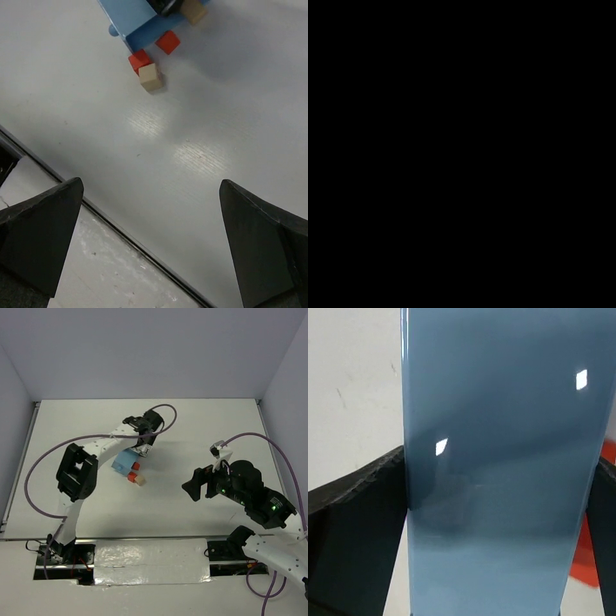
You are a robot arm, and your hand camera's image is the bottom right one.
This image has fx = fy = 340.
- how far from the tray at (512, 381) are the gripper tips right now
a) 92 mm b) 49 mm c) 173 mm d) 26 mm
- b)
